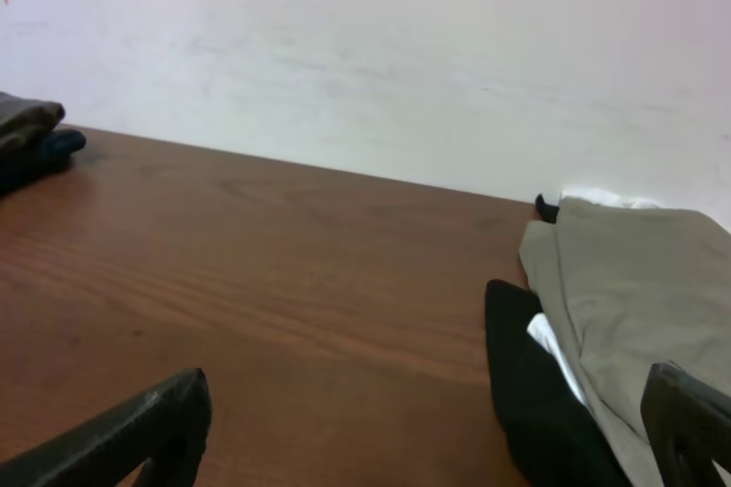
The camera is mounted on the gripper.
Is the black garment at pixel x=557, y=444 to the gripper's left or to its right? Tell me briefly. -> The black garment at pixel x=557, y=444 is positioned to the gripper's right.
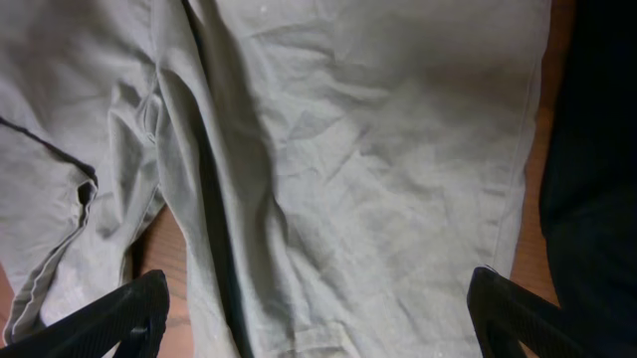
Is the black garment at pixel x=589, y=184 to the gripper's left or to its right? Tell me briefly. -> The black garment at pixel x=589, y=184 is positioned to the gripper's right.
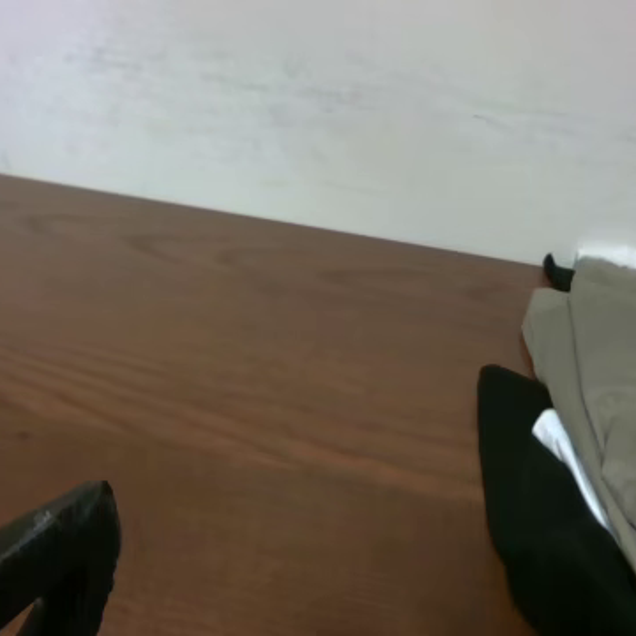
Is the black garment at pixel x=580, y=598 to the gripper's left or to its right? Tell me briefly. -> The black garment at pixel x=580, y=598 is positioned to the gripper's right.
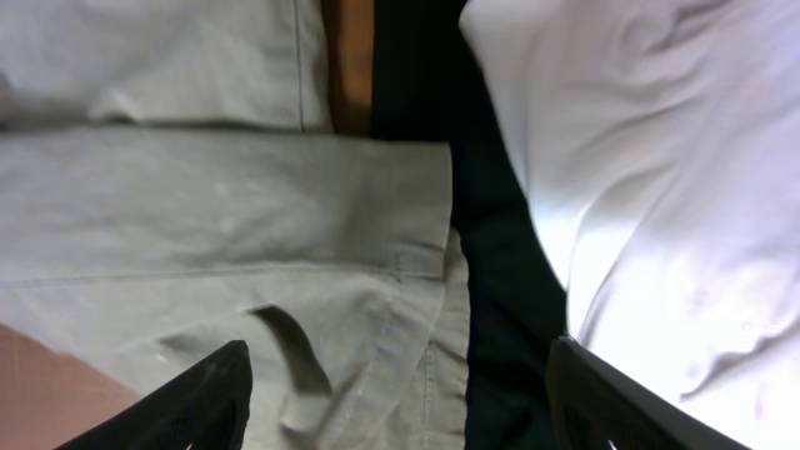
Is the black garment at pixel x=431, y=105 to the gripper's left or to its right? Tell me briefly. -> The black garment at pixel x=431, y=105 is positioned to the gripper's right.
